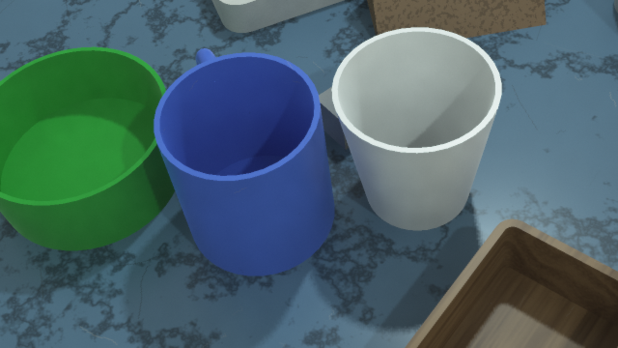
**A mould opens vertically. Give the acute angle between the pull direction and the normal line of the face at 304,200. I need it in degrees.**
90

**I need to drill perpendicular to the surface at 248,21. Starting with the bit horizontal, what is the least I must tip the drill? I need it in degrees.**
0

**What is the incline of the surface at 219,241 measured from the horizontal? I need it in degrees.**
90

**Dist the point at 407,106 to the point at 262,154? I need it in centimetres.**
9.4

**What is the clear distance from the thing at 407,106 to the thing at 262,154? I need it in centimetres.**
0.7

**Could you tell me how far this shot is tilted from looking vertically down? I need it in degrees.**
38

